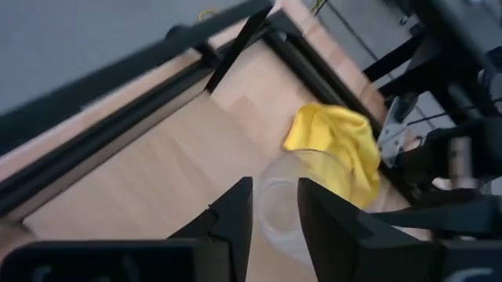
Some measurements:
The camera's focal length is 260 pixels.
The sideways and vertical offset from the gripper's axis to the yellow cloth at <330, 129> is 108 millimetres to the right and 57 millimetres down.
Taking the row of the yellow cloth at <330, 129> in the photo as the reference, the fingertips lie below it.
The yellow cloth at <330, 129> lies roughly 304 millimetres from the fingertips.
